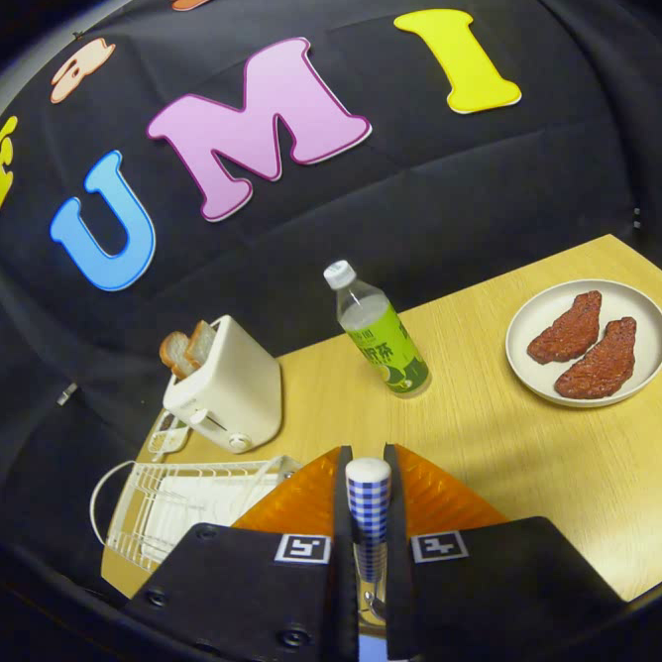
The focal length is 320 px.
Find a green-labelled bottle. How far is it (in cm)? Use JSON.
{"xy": [378, 330], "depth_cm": 32.4}
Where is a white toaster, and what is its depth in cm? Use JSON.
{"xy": [224, 389], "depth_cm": 37.3}
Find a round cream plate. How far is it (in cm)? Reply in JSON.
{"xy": [588, 342], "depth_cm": 30.5}
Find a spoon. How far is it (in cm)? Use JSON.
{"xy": [369, 508], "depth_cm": 8.1}
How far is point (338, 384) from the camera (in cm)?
47.6
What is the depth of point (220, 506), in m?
0.355
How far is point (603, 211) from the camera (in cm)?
54.7
